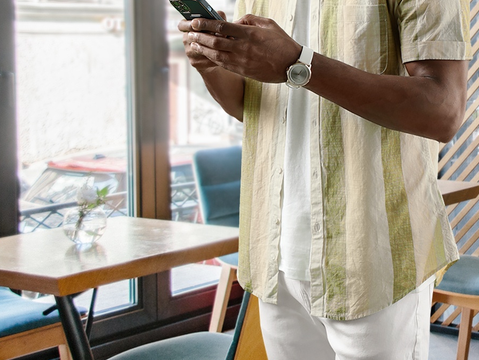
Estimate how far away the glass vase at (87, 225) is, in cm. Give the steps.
Edges: (62, 225), (106, 225)
Actual span ≈ 13.0 cm
Apparent span = 106 − 62 = 44 px
Focal length ≈ 810 px
Depth = focal length × actual span / apparent span = 810 × 13.0 / 44 = 239.3 cm
